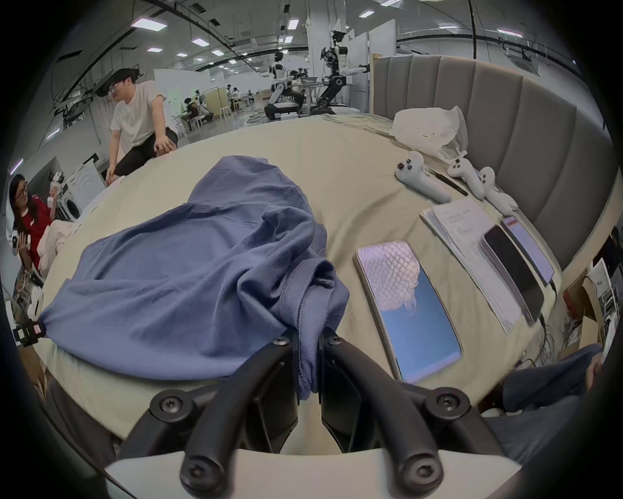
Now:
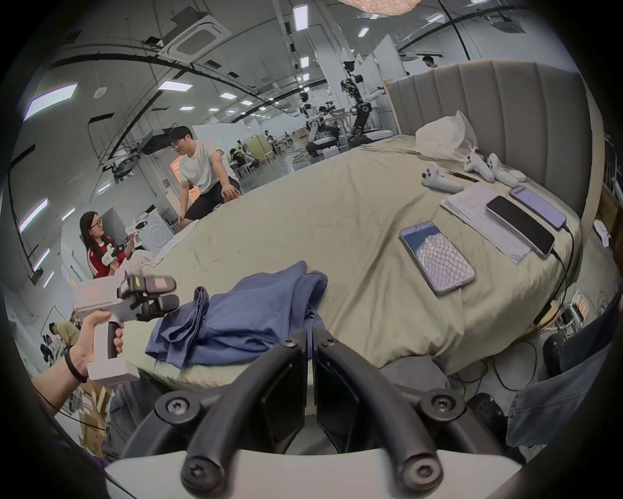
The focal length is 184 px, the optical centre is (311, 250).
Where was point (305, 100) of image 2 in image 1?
[278, 60]
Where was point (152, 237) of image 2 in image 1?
[84, 192]
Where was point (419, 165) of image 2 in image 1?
[392, 151]
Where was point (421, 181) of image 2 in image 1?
[394, 173]
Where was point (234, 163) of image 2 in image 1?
[187, 114]
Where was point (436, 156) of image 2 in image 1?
[416, 147]
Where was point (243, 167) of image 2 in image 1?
[194, 119]
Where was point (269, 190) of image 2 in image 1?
[201, 148]
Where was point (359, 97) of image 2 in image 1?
[336, 68]
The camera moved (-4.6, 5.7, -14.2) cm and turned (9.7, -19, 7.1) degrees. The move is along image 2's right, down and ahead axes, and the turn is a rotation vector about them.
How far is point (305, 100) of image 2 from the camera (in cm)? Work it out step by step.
Match in image 1: (278, 60)
Lens distortion: too large to triangulate
Depth ≈ 317.2 cm
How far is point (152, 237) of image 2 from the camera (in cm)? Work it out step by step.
Match in image 1: (84, 192)
Lens distortion: too large to triangulate
Depth ≈ 206.6 cm
